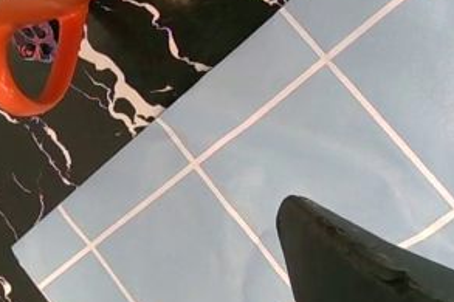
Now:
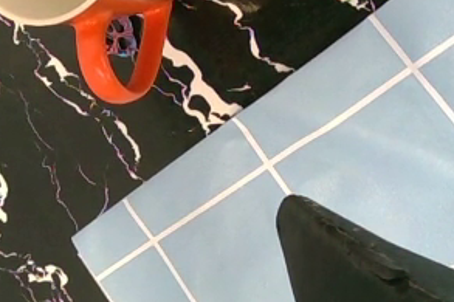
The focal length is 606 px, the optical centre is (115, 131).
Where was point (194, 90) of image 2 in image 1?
[118, 93]
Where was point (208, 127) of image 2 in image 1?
[134, 130]
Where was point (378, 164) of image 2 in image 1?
[300, 160]
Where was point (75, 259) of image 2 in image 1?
[16, 268]
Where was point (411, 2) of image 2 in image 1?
out of view
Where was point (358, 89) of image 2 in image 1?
[276, 84]
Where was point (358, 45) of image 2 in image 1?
[271, 40]
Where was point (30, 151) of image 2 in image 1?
out of view
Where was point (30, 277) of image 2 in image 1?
out of view
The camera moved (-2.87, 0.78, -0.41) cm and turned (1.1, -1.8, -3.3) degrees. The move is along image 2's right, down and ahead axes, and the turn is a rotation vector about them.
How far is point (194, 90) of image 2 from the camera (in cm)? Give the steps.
Same point in image 1: (118, 93)
Lens distortion: small
Without the rotation = (118, 93) rotated by (-1.1, 1.8, 3.3) degrees = (139, 105)
Parallax in x = 139 - 194 = -55 px
Pixels from centre = 139 - 115 = 24 px
Depth = (focal length × move right - pixels from centre × move ahead) / parallax = (606 × (-2.87) - 24 × (-0.41)) / (-55) = (-1739.22 - (-9.84)) / (-55) = -1729.38 / (-55) = 31.4 cm
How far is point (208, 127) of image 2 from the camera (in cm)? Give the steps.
Same point in image 1: (134, 130)
Lens distortion: small
Without the rotation = (134, 130) rotated by (-1.1, 1.8, 3.3) degrees = (153, 143)
Parallax in x = 153 - 208 = -55 px
Pixels from centre = 153 - 115 = 38 px
Depth = (focal length × move right - pixels from centre × move ahead) / parallax = (606 × (-2.87) - 38 × (-0.41)) / (-55) = (-1739.22 - (-15.58)) / (-55) = -1723.64 / (-55) = 31.3 cm
